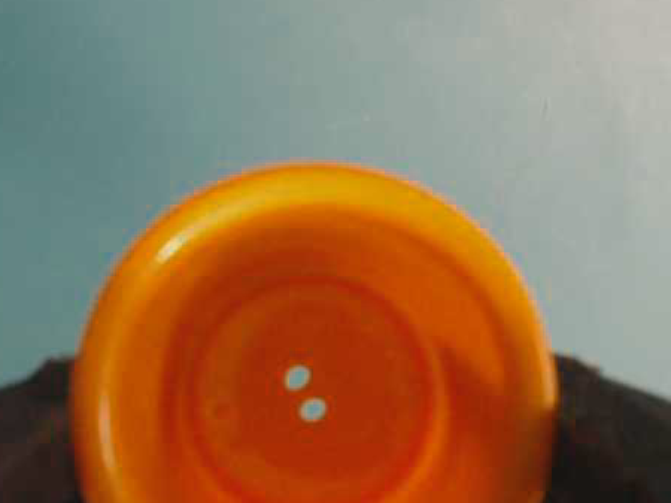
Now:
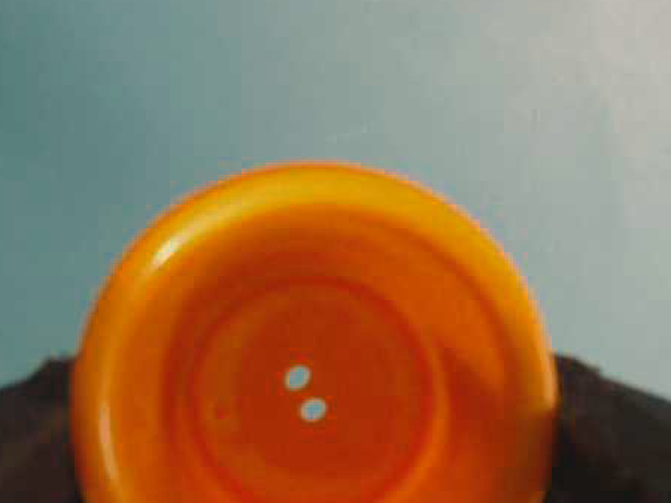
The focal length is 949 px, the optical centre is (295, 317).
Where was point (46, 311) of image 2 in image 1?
[38, 309]
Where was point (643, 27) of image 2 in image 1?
[656, 24]
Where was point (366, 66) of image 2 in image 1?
[371, 59]
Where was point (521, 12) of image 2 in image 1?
[531, 6]
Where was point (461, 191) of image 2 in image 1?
[467, 191]
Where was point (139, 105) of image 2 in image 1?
[136, 96]
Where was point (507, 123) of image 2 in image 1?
[515, 120]
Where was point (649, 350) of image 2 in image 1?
[656, 356]
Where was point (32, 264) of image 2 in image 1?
[23, 260]
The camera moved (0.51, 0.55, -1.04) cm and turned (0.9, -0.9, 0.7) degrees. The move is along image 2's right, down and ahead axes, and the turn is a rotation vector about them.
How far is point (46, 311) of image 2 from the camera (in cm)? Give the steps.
Same point in image 1: (38, 309)
Lens distortion: small
Without the rotation = (38, 309) rotated by (-0.9, 0.9, -0.7) degrees = (54, 327)
Disparity in y = 327 - 311 = 16 px
Pixels from centre = 327 - 317 = 10 px
Depth = (focal length * move down - pixels from centre * move ahead) / disparity = (949 * 0.55 - 10 * (-1.04)) / 16 = (521.95 - (-10.4)) / 16 = 532.35 / 16 = 33.3 cm
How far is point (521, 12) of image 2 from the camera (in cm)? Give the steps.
Same point in image 1: (531, 6)
Lens distortion: small
Without the rotation = (531, 6) rotated by (-0.9, 0.9, -0.7) degrees = (542, 18)
Disparity in x = 542 - 521 = 21 px
Pixels from centre = 542 - 295 = 247 px
Depth = (focal length * move right - pixels from centre * move ahead) / disparity = (949 * 0.51 - 247 * (-1.04)) / 21 = (483.99 - (-256.88)) / 21 = 740.87 / 21 = 35.3 cm
